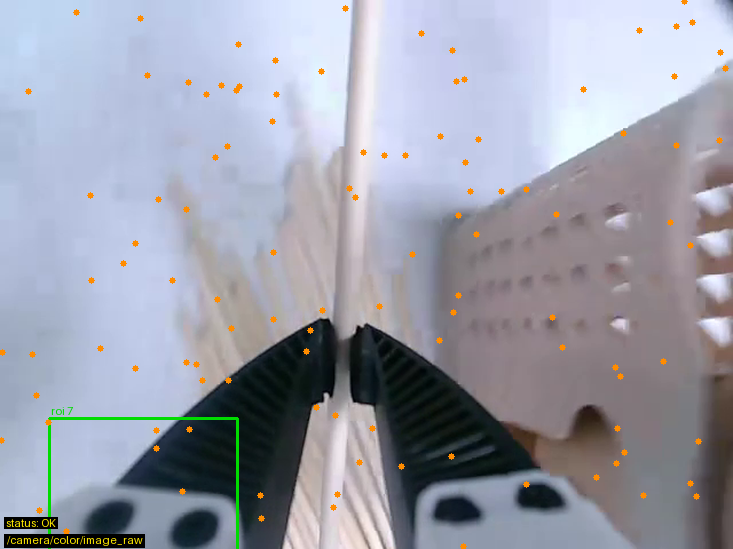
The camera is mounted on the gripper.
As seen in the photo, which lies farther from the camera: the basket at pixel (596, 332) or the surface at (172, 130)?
the surface at (172, 130)
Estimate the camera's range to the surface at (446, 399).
approximately 10.2 cm
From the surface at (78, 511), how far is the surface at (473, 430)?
approximately 6.3 cm
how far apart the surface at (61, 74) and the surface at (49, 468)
approximately 16.9 cm
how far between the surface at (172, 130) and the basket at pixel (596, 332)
approximately 19.5 cm
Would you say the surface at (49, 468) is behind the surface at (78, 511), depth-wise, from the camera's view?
yes
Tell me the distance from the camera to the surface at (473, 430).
approximately 9.3 cm
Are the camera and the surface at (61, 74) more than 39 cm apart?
no
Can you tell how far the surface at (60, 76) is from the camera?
approximately 22.8 cm
